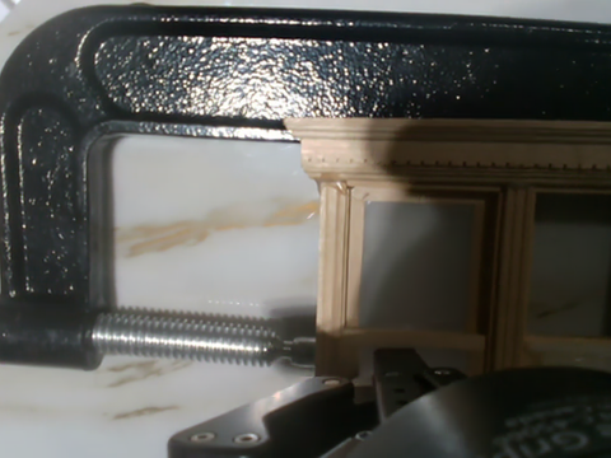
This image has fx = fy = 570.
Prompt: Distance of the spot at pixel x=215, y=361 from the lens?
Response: That's 8.9 in.

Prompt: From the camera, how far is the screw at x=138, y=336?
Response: Maybe 8.8 in.

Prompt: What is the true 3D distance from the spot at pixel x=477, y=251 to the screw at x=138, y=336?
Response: 5.2 in

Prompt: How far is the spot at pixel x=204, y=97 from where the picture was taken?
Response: The depth is 8.2 in.

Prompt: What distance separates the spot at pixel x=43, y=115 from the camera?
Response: I'd estimate 8.3 in.

